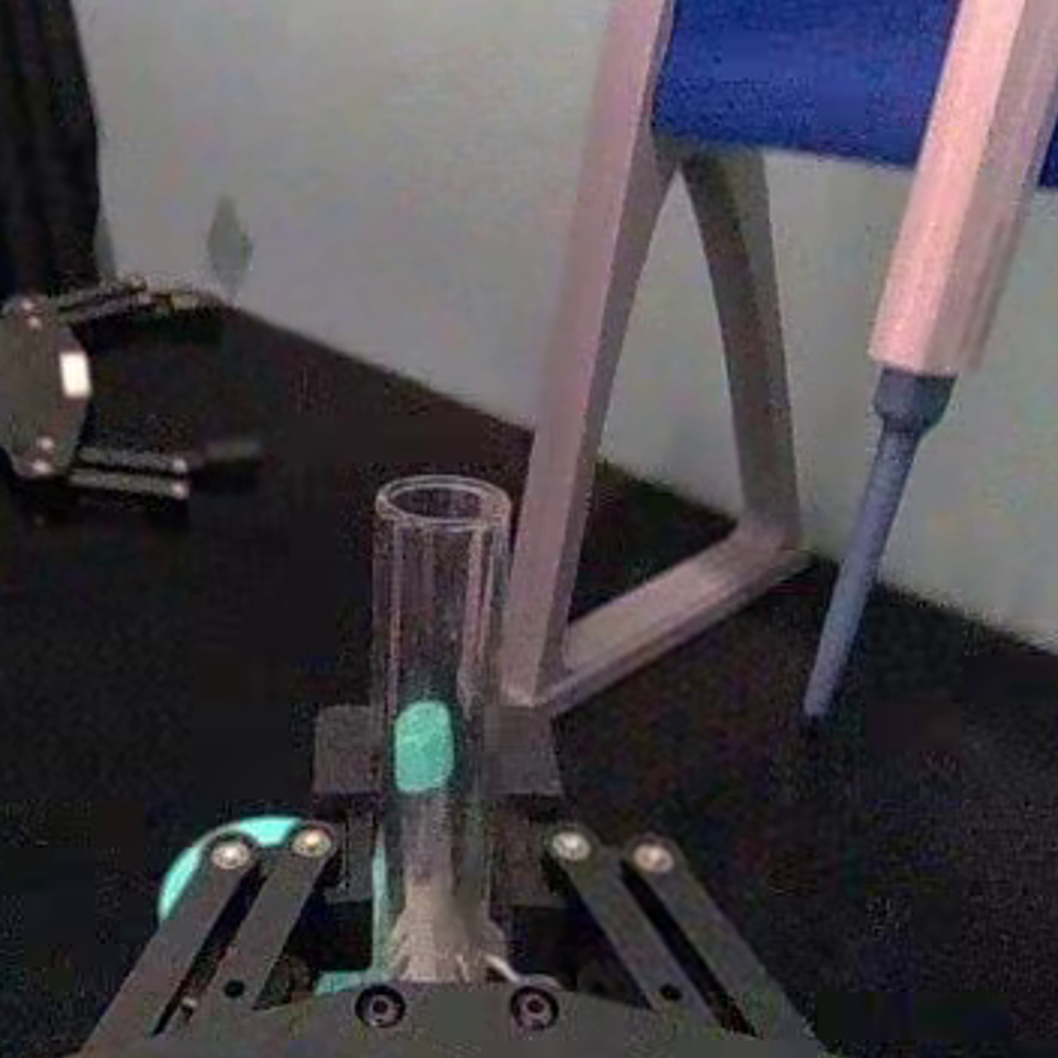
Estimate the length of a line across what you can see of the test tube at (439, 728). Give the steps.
True size ≈ 1.4 cm
Opposite edges: (376, 726), (490, 731)
Apparent size = sqrt((490 - 376)^2 + (731 - 726)^2) = 114 px
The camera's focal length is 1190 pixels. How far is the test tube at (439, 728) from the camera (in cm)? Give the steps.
Depth = focal length * true size / apparent size = 1190 * 1.4 / 114 = 14.6 cm
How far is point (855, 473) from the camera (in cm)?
48.6
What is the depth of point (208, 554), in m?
0.533
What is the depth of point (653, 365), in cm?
56.5
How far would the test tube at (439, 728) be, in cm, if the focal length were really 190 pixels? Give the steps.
Depth = focal length * true size / apparent size = 190 * 1.4 / 114 = 2.3 cm
